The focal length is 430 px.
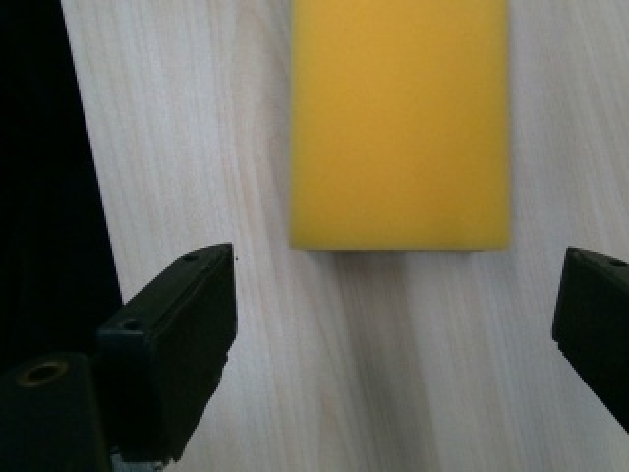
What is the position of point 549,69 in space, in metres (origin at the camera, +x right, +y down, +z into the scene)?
(0.093, -0.066, 0.160)

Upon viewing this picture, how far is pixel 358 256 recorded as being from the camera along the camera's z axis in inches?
6.41

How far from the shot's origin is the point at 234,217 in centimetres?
16.6

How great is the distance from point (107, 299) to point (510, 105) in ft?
0.795

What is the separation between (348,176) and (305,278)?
50 millimetres

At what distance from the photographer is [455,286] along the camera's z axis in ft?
0.526

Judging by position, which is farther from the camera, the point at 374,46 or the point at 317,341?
the point at 317,341

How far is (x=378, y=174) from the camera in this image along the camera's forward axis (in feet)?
0.423

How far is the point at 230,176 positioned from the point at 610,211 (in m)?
0.148

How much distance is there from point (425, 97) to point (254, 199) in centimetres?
7.4

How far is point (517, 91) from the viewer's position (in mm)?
161

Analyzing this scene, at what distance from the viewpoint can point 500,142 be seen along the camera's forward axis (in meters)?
0.127

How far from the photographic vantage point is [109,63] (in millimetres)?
171

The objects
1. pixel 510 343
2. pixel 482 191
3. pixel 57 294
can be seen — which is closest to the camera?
pixel 482 191

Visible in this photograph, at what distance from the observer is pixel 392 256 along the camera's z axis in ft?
0.532

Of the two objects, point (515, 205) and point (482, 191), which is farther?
point (515, 205)

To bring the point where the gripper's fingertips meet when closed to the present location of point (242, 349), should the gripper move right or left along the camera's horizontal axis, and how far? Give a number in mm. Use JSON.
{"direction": "left", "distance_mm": 46}

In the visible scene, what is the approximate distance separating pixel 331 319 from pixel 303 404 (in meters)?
0.034

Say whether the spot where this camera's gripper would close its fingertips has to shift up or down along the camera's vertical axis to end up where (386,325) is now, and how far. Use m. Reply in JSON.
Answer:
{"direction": "down", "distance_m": 0.026}

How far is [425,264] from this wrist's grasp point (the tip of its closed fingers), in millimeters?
56

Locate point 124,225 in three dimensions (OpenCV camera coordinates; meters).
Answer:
(-0.072, -0.004, 0.169)

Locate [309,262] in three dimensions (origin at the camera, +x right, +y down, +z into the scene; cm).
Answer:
(-0.1, 1.0, 16.4)

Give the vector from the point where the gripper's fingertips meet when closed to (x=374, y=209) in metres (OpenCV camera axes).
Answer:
(-0.001, -0.017, 0.018)

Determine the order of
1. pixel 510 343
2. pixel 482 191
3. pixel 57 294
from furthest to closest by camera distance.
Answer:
1. pixel 57 294
2. pixel 510 343
3. pixel 482 191

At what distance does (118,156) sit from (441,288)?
0.134 metres

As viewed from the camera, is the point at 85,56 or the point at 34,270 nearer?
the point at 85,56

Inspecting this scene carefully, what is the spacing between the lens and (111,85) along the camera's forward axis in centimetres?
17.1
